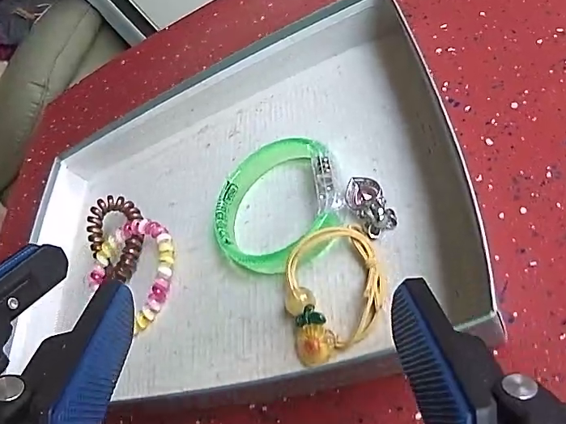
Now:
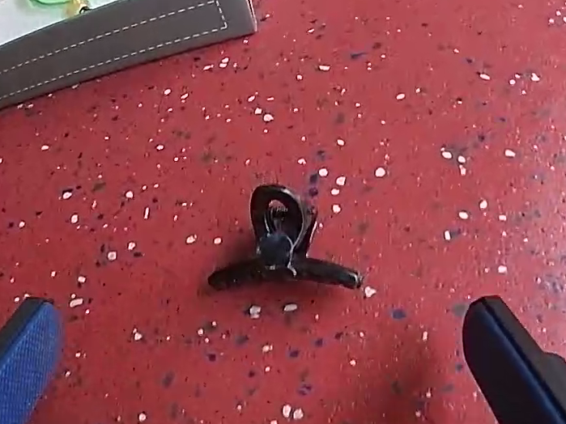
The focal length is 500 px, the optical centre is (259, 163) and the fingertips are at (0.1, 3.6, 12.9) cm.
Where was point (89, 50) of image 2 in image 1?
[328, 377]
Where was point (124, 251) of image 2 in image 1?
out of view
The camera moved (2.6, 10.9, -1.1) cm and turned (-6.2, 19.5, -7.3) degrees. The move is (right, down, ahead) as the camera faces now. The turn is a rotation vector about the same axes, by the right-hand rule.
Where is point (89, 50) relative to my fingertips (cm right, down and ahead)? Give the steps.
Same point in image 1: (328, 377)
Lens distortion: too large to triangulate
Depth by eye ≈ 19.3 cm
Right of the camera ≈ -7.0 cm
Down from the camera ≈ -4.6 cm
Offset = (right, down, depth) − fingertips = (-7.0, -4.6, 19.3) − (0.1, 3.6, 12.9) = (-7.1, -8.2, 6.4) cm
Between the fingers? no
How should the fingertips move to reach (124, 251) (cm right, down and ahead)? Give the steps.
Same point in image 1: out of view, so can't triangulate
Depth by eye ≈ 16.2 cm
Right of the camera ≈ -4.6 cm
Down from the camera ≈ 3.0 cm
Offset = (right, down, depth) − fingertips = (-4.6, 3.0, 16.2) − (0.1, 3.6, 12.9) = (-4.7, -0.6, 3.3) cm
Between the fingers? no
